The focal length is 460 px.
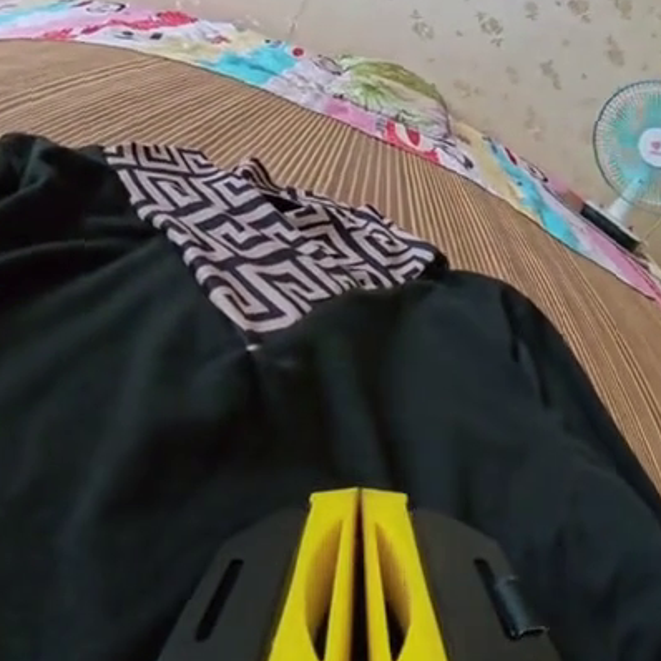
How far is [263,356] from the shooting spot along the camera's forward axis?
8.26 inches

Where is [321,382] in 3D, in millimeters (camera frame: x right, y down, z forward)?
(-4, 24, 218)

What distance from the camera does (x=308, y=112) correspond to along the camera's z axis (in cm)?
74.7

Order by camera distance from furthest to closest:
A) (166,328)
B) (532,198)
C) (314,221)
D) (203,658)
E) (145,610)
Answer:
1. (532,198)
2. (314,221)
3. (166,328)
4. (145,610)
5. (203,658)

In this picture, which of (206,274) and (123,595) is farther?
(206,274)

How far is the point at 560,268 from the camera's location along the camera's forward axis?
0.65m

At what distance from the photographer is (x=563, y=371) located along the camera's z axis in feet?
1.08

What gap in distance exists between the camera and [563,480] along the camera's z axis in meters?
0.22

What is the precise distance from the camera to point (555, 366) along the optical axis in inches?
13.06

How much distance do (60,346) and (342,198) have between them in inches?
13.32

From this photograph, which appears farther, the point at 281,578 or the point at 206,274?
the point at 206,274

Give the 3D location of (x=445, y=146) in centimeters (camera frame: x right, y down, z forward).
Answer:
(24.2, -41.8, 102.0)

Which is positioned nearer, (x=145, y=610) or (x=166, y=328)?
(x=145, y=610)

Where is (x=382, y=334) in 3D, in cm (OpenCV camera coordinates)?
(3.1, 0.2, 27.9)

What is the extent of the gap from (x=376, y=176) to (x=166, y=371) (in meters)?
0.47

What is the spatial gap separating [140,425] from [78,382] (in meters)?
0.04

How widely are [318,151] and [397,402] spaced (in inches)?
16.81

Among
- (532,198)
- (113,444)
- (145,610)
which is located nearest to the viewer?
(145,610)

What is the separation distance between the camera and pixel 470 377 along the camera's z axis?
278 mm

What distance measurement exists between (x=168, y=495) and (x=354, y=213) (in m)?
0.32

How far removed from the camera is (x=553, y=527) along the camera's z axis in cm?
19.7

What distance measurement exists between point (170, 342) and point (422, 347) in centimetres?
15.2

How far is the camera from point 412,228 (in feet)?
1.60
